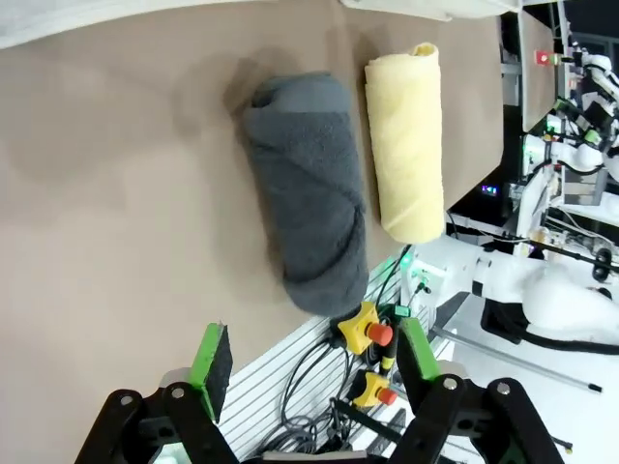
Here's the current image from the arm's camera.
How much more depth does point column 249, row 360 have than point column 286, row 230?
5.2 cm
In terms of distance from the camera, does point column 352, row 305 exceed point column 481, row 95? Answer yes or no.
no
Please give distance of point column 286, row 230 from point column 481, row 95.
55.8 cm
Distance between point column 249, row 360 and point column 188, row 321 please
8.7 cm
